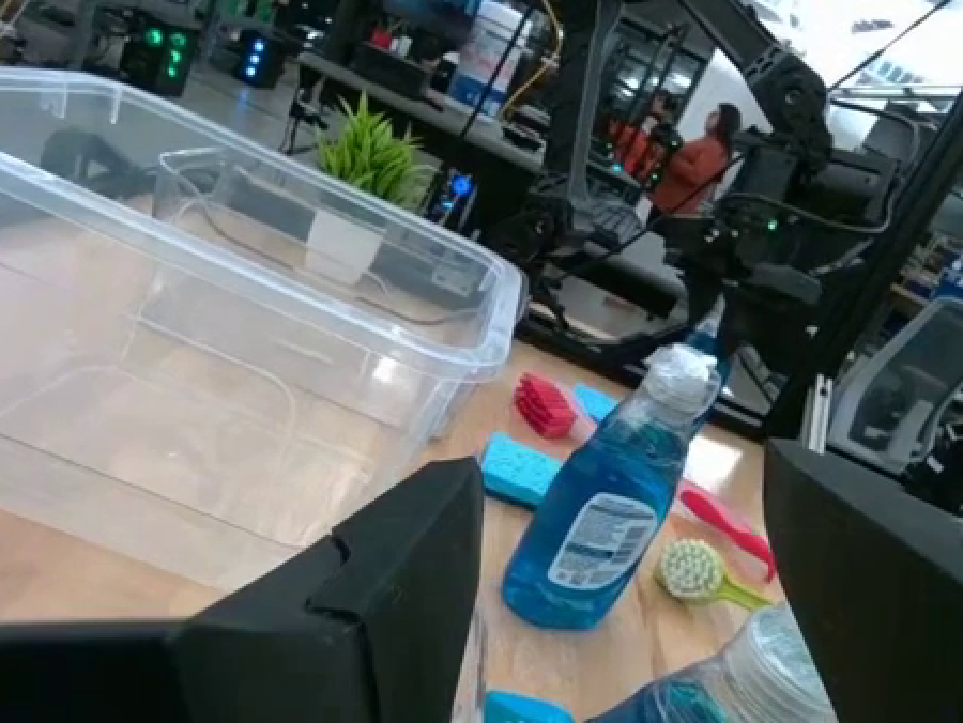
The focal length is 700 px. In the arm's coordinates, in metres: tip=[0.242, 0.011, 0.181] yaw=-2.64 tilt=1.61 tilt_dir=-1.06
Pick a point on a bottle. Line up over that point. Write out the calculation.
Bottle: at (610, 497)
Where the gripper would land: below the picture
Gap right in the picture: about 0.068 m
Gap up in the picture: about 0.205 m
Picture right, in the arm's axes = (cos(yaw), sin(yaw)) = (cos(-2.64), sin(-2.64)) = (-0.877, -0.481)
Picture up, in the arm's axes = (-sin(yaw), cos(yaw)) = (0.481, -0.877)
Move = gap right * picture right + gap up * picture up = 0.068 * (-0.877, -0.481) + 0.205 * (0.481, -0.877) = (0.039, -0.212) m
New position = tip + move = (0.242, 0.011) + (0.039, -0.212) = (0.281, -0.201) m
Distance to move = sqrt(0.039^2 + (-0.212)^2) = 0.216 m
Lined up already (within 0.02 m)? 0.216 >= 0.02, so no
